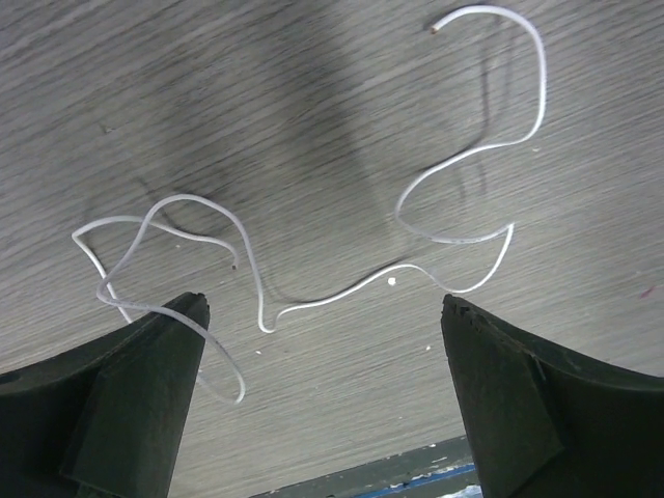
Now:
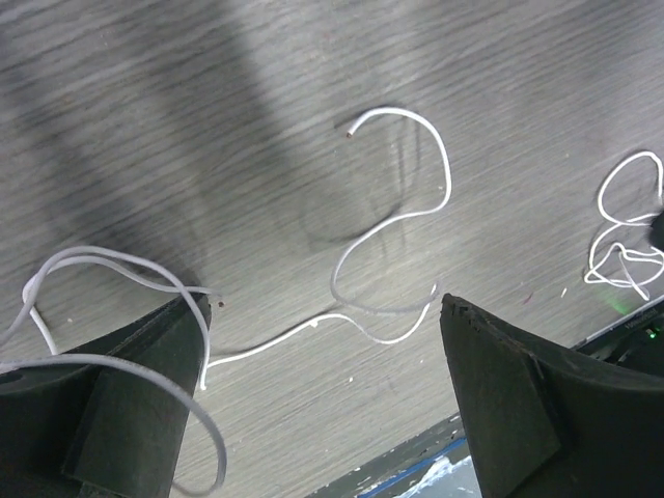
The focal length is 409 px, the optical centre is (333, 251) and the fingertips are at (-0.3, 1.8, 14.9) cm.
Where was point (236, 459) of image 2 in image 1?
[312, 404]
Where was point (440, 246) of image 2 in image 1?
[533, 216]
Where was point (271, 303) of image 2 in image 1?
[349, 255]
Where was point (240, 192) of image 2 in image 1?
[323, 140]
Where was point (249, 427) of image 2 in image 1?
[325, 376]
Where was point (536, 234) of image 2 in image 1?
[660, 216]
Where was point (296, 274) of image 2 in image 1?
[375, 228]
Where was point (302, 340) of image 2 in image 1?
[379, 298]
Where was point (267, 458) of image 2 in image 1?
[341, 410]
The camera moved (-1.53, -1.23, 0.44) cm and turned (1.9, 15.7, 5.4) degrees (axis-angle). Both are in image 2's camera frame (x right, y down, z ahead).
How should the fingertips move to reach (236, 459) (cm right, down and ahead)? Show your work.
Same point in image 1: (312, 404)
Lens distortion: small
Without the rotation = (312, 404) rotated by (-1.9, -15.7, -5.4) degrees = (211, 435)
Shift in x = 211 - 236 = -25 px
Pixels from centre = 211 - 333 = -122 px
Depth = (focal length * move right - pixels from centre * move ahead) / shift = (409 * (-1.53) - (-122) * 0.44) / (-25) = (-625.77 - (-53.68)) / (-25) = -572.09 / (-25) = 22.9 cm
Right of the camera ~ -5.5 cm
Down from the camera ~ 11.8 cm
Offset = (right, down, depth) - fingertips = (-5.5, 11.8, 22.9) - (-0.3, 1.8, 14.9) = (-5.2, 10.0, 8.0) cm
Between the fingers? no
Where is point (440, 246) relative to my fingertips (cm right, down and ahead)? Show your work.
Same point in image 1: (533, 216)
Lens distortion: small
Without the rotation = (533, 216) rotated by (-1.9, -15.7, -5.4) degrees = (404, 220)
Shift in x = 404 - 440 = -36 px
Pixels from centre = 404 - 333 = 71 px
Depth = (focal length * move right - pixels from centre * move ahead) / shift = (409 * (-1.53) - 71 * 0.44) / (-36) = (-625.77 - 31.24) / (-36) = -657.01 / (-36) = 18.3 cm
Right of the camera = (x - centre x) * depth / focal length = (440 - 333) * 18.3 / 409 = 4.8 cm
Down from the camera = (y - centre y) * depth / focal length = (246 - 251) * 18.3 / 409 = -0.2 cm
Offset = (right, down, depth) - fingertips = (4.8, -0.2, 18.3) - (-0.3, 1.8, 14.9) = (5.1, -2.0, 3.4) cm
Between the fingers? no
